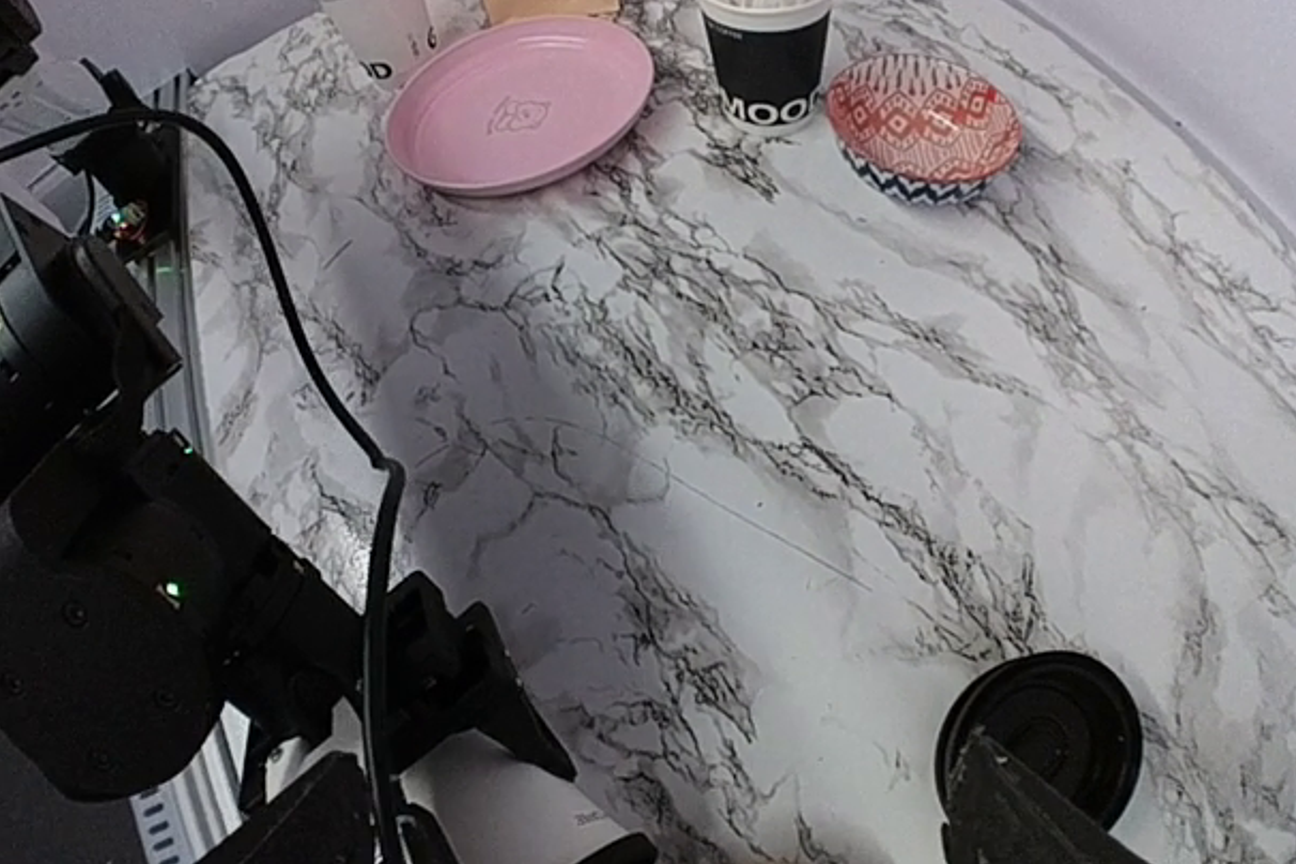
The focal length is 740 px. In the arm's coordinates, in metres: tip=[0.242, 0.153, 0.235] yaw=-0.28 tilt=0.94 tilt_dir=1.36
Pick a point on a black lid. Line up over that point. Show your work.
Black lid: pixel (1059, 711)
Going straight down, the gripper lands at: (711, 790)
Gap right in the image ~ 0.152 m
Gap up in the image ~ 0.017 m
Image right, in the arm's axes = (cos(yaw), sin(yaw)) = (cos(-0.28), sin(-0.28)) = (0.961, -0.276)
Image up, in the arm's axes = (-sin(yaw), cos(yaw)) = (0.276, 0.961)
Move = gap right * image right + gap up * image up = 0.152 * (0.961, -0.276) + 0.017 * (0.276, 0.961) = (0.151, -0.026) m
New position = tip + move = (0.242, 0.153) + (0.151, -0.026) = (0.393, 0.127) m
Distance to move = sqrt(0.151**2 + (-0.026)**2) = 0.153 m
Lined up before moving (within 0.02 m)? 0.153 >= 0.02, so no
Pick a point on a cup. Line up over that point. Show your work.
Cup: pixel (764, 48)
Going straight down, the gripper lands at: (711, 790)
Gap right in the image ~ 0.055 m
Gap up in the image ~ 0.378 m
Image right, in the arm's axes = (cos(yaw), sin(yaw)) = (cos(-0.28), sin(-0.28)) = (0.961, -0.276)
Image up, in the arm's axes = (-sin(yaw), cos(yaw)) = (0.276, 0.961)
Move = gap right * image right + gap up * image up = 0.055 * (0.961, -0.276) + 0.378 * (0.276, 0.961) = (0.157, 0.348) m
New position = tip + move = (0.242, 0.153) + (0.157, 0.348) = (0.399, 0.501) m
Distance to move = sqrt(0.157**2 + 0.348**2) = 0.382 m
Lined up before moving (within 0.02 m)? 0.382 >= 0.02, so no
